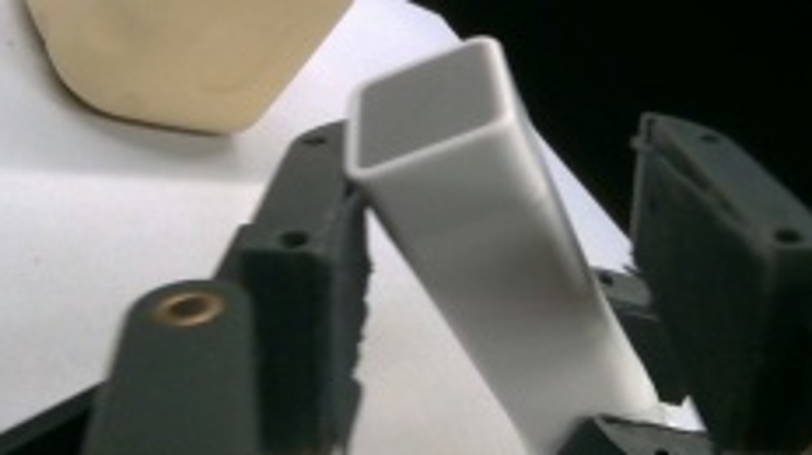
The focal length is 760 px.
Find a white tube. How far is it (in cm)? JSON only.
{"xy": [446, 162], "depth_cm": 8.4}
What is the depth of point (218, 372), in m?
0.061
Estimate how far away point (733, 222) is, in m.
0.077
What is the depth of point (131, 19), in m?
0.231
